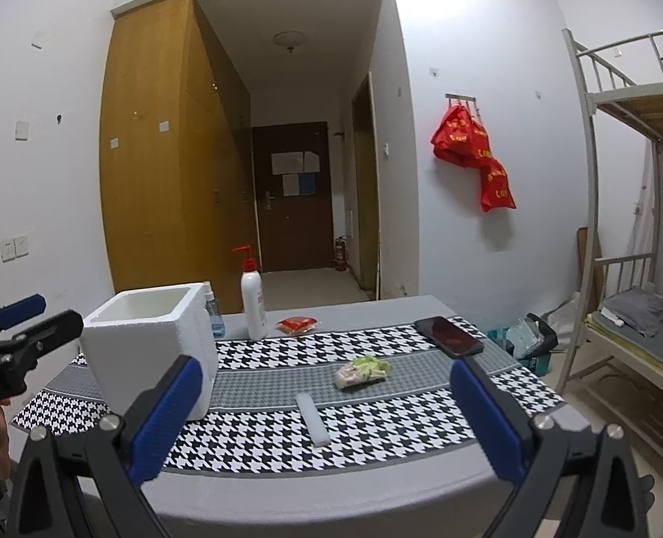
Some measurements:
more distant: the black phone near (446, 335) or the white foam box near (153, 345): The black phone
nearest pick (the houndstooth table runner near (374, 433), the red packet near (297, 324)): The houndstooth table runner
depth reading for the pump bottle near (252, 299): 60 cm
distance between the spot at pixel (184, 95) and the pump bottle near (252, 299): 152 cm
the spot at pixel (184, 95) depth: 139 cm
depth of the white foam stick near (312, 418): 36 cm
